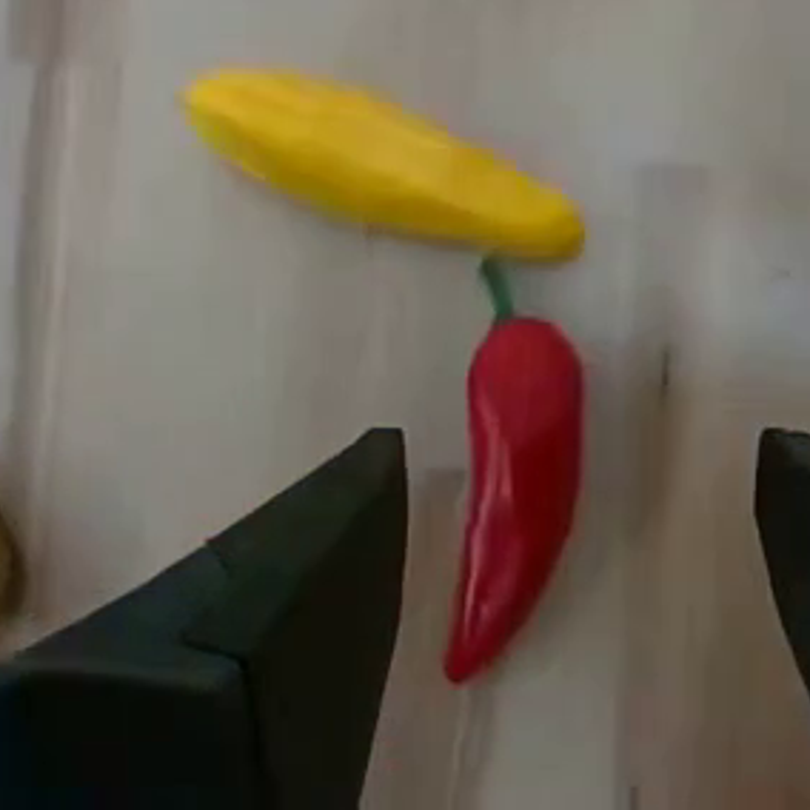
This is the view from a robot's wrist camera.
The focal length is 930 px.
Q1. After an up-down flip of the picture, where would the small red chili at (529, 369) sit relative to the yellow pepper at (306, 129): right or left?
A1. Right

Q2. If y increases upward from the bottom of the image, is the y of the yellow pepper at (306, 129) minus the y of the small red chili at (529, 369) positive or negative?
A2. Positive

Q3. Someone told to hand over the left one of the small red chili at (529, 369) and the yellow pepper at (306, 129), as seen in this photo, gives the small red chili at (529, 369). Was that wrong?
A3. Yes

